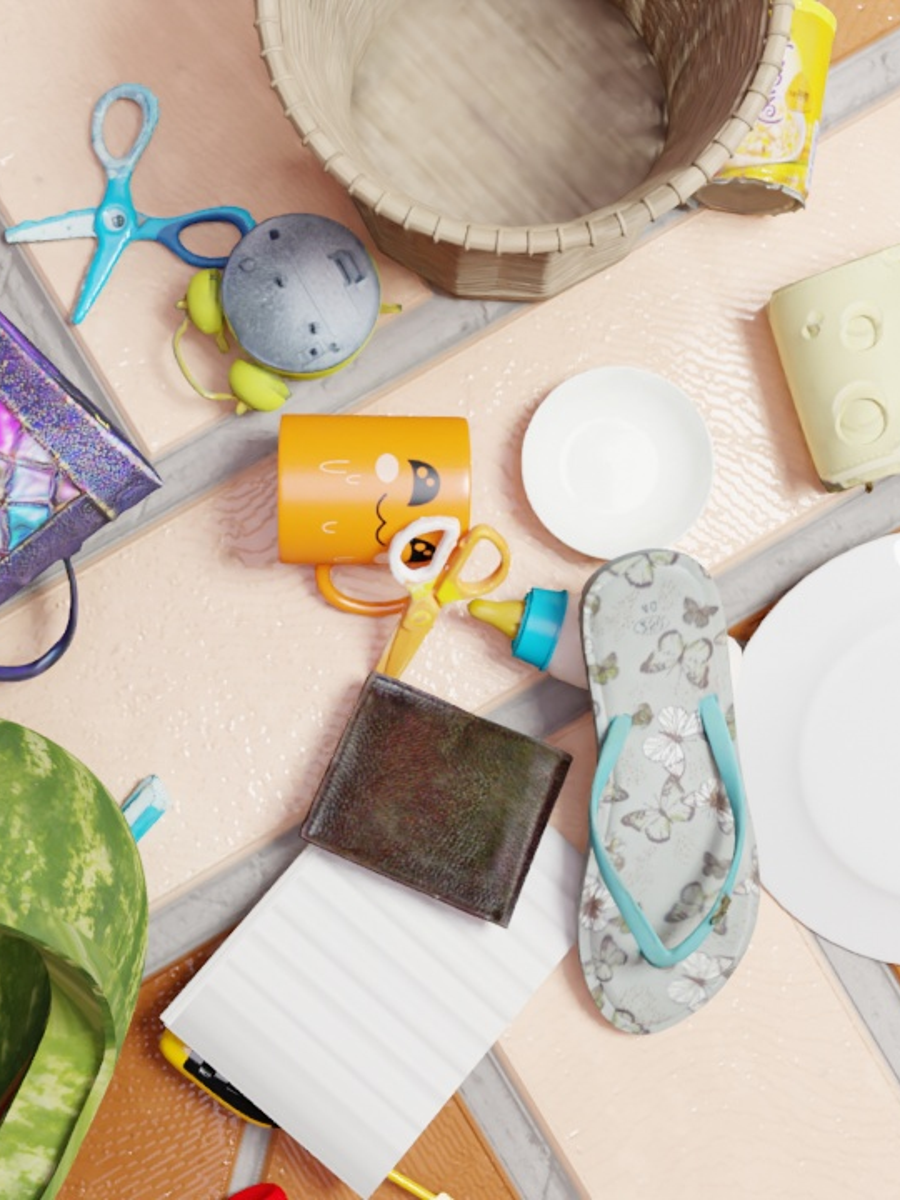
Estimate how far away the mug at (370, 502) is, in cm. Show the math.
Opposite edges: (375, 415), (375, 617)
Actual size across the view ≈ 10.6 cm
Apparent size = 617 - 415 = 202 px
Focal length ≈ 1530 px
Distance from the camera = focal length · actual size / apparent size = 1530 · 10.6 / 202 = 80.3 cm
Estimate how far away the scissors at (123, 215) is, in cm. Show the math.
Opposite edges: (94, 105), (222, 266)
Actual size across the view ≈ 11.1 cm
Apparent size = √((222 - 94)² + (266 - 105)²) = 206 px
Distance from the camera = focal length · actual size / apparent size = 1530 · 11.1 / 206 = 82.4 cm
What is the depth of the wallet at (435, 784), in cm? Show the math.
Opposite edges: (330, 758), (538, 848)
Actual size across the view ≈ 11.9 cm
Apparent size = √((538 - 330)² + (848 - 758)²) = 227 px
Distance from the camera = focal length · actual size / apparent size = 1530 · 11.9 / 227 = 80.2 cm
